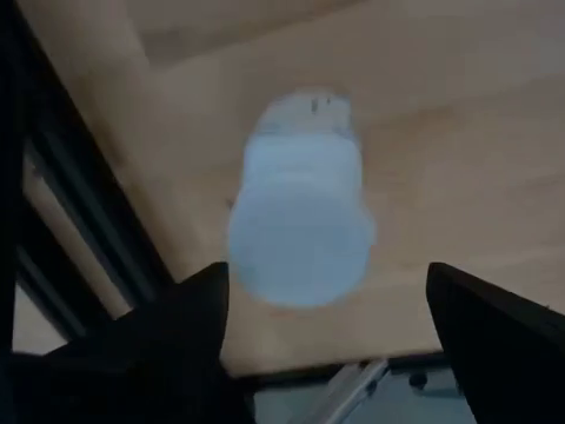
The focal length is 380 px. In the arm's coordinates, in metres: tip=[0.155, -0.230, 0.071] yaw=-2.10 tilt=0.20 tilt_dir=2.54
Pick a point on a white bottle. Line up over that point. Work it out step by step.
White bottle: at (301, 223)
Going straight down, the gripper lands at: (333, 281)
Offset right in the image ≈ -0.009 m
Offset up in the image ≈ 0.019 m
Image right, in the arm's axes = (cos(yaw), sin(yaw)) = (cos(-2.10), sin(-2.10)) = (-0.505, -0.863)
Image up, in the arm's axes = (-sin(yaw), cos(yaw)) = (0.863, -0.505)
Move = offset right * image right + offset up * image up = -0.009 * (-0.505, -0.863) + 0.019 * (0.863, -0.505) = (0.021, -0.002) m
New position = tip + move = (0.155, -0.230) + (0.021, -0.002) = (0.176, -0.232) m
Length of the move = sqrt(0.021^2 + (-0.002)^2) = 0.021 m
Lined up before moving (within 0.02 m)? 0.021 >= 0.02, so no
